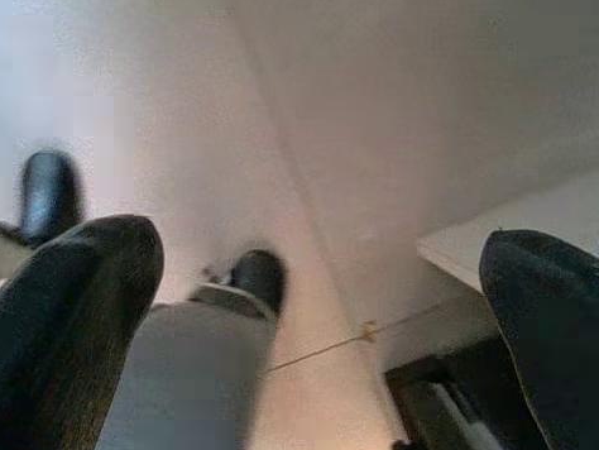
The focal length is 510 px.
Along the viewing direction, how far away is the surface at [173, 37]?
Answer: About 23.4 inches
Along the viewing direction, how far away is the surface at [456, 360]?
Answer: About 25.0 inches
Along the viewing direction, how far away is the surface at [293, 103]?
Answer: About 23.8 inches
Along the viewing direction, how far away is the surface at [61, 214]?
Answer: About 21.1 inches
